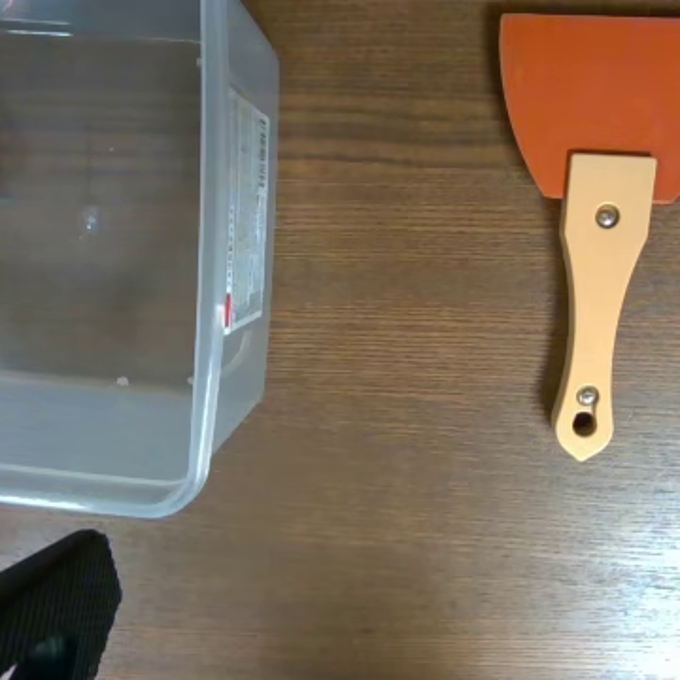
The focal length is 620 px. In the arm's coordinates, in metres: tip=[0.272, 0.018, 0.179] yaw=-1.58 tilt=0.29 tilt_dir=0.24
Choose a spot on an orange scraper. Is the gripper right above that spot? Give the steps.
Orange scraper: pixel (624, 85)
Spot straight below the gripper: (435, 354)
Offset right in the image ≈ 0.075 m
Offset up in the image ≈ 0.114 m
Image right, in the arm's axes = (cos(yaw), sin(yaw)) = (cos(-1.58), sin(-1.58)) = (-0.009, -1.000)
Image up, in the arm's axes = (-sin(yaw), cos(yaw)) = (1.000, -0.009)
Move = offset right * image right + offset up * image up = 0.075 * (-0.009, -1.000) + 0.114 * (1.000, -0.009) = (0.113, -0.076) m
New position = tip + move = (0.272, 0.018) + (0.113, -0.076) = (0.385, -0.058) m
Length of the move = sqrt(0.113^2 + (-0.076)^2) = 0.136 m
Lined up (within 0.02 m)? 0.136 >= 0.02, so no
